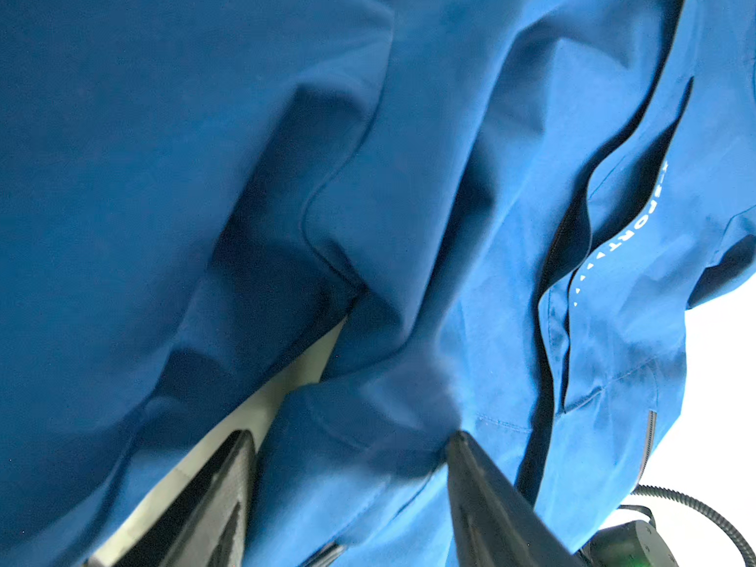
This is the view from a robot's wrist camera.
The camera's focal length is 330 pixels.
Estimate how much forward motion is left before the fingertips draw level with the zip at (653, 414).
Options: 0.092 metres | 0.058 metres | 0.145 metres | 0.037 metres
0.092 metres

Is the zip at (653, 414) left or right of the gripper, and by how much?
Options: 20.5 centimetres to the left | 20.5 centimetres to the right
20.5 centimetres to the right

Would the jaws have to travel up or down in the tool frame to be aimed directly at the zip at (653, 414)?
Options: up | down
down

